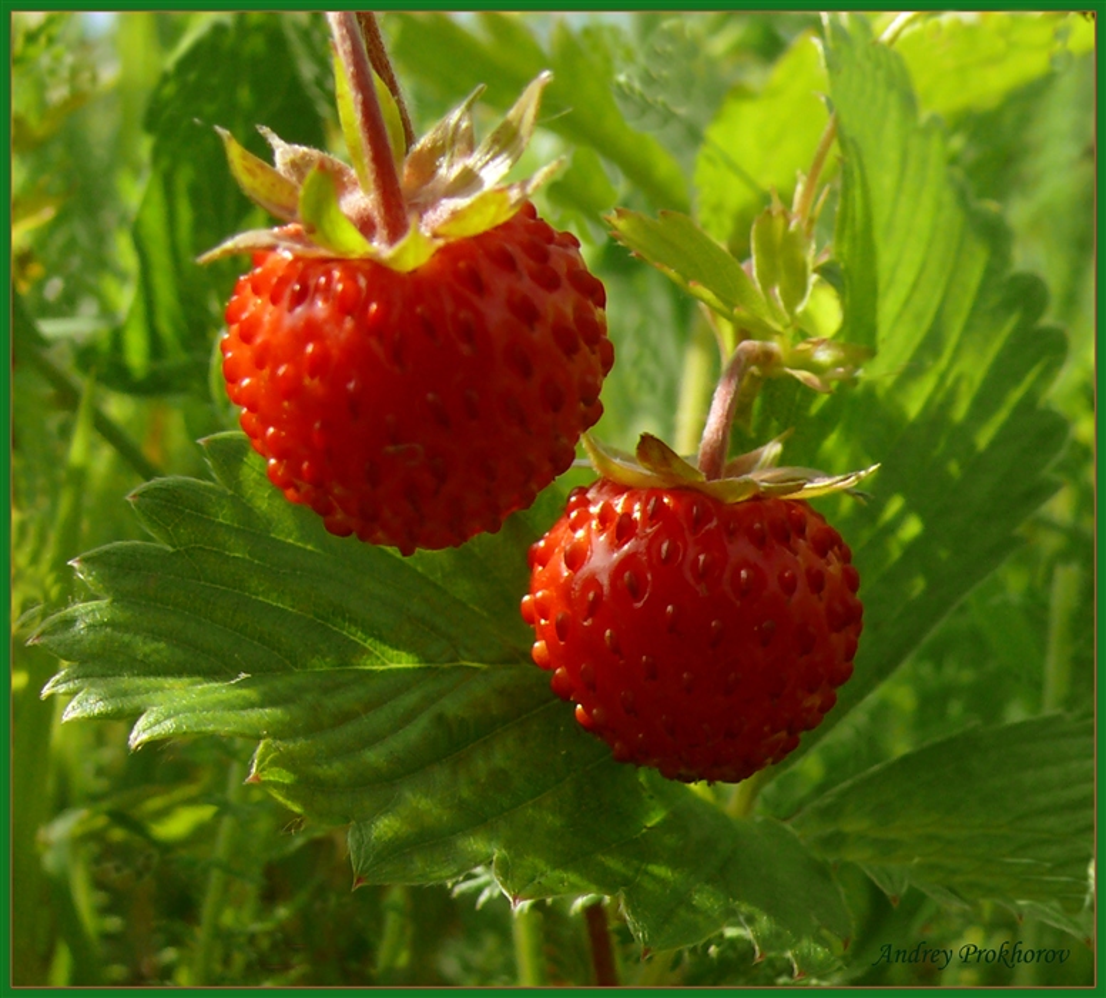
The plant stalk at pixel (369, 127) sits 2.8 in from the camera.
The spot at (418, 516) appears at a camera distance of 3.0 in.
The picture puts the strawberry calyx at pixel (354, 191) at a depth of 2.9 in.
The wild strawberry at pixel (411, 331) appears at a camera distance of 2.9 in.
